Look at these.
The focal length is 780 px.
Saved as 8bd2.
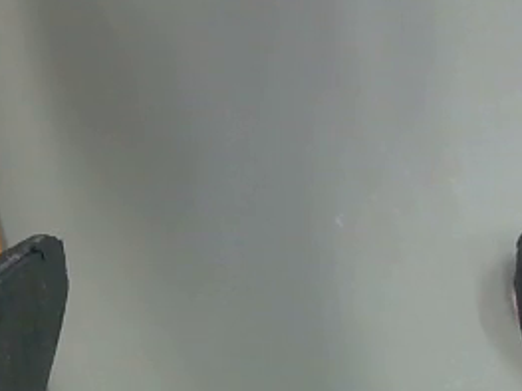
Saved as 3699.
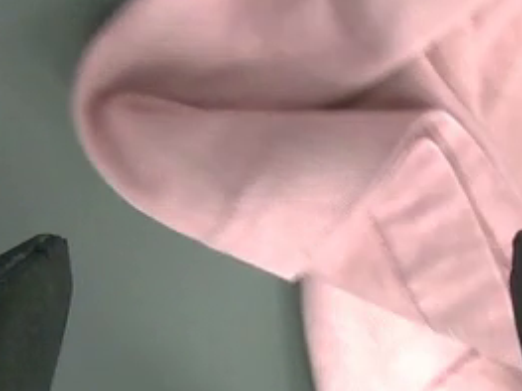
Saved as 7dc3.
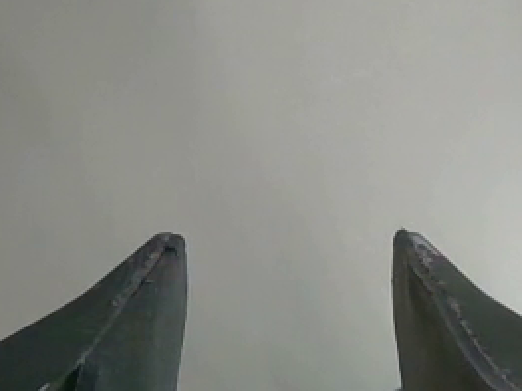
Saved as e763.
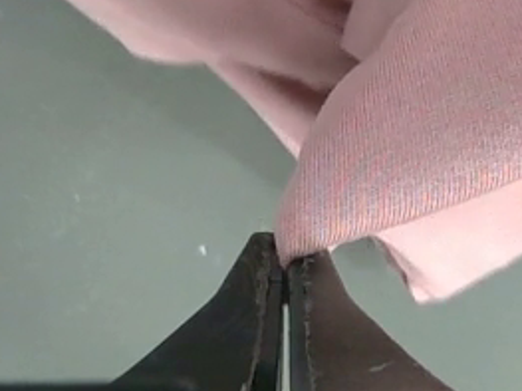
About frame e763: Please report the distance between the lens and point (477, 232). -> Looks like 226 millimeters.
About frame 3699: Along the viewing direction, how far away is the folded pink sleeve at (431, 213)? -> Estimated at 200 millimeters.
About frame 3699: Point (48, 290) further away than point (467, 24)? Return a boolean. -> False
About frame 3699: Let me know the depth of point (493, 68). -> It's about 214 millimeters away.
